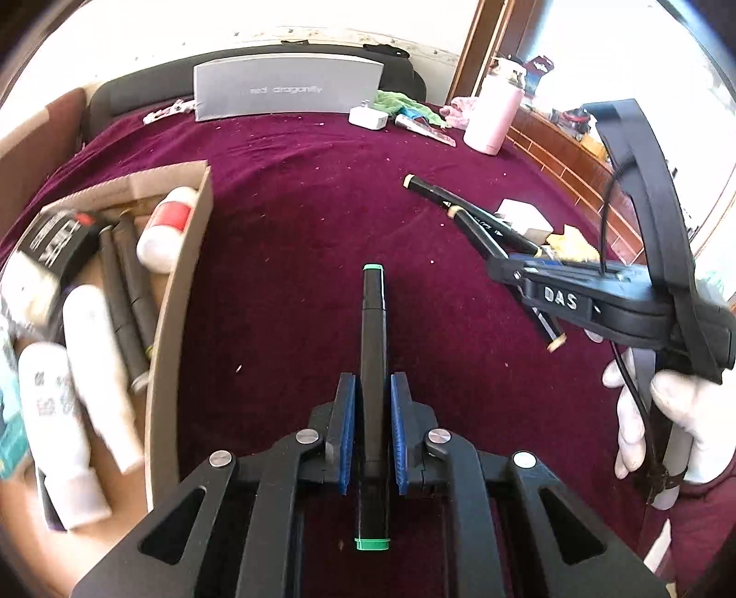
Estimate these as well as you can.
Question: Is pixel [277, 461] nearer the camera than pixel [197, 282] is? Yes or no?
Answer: Yes.

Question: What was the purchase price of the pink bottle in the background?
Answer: The photograph does not show its price.

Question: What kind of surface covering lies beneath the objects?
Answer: A dark maroon cloth.

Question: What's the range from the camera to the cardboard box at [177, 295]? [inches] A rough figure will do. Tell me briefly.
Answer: Somewhere near 4 inches.

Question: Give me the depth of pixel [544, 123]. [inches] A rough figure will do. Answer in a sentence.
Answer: It's 29 inches away.

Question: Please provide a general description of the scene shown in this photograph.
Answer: A dark gripper in the foreground holds a black marker with green ends above a cloth-covered surface. An open box of bottles and other items stands on the left, while more markers and assorted small objects lie farther back. On the right, a white-gloved hand holds another dark gripping device.

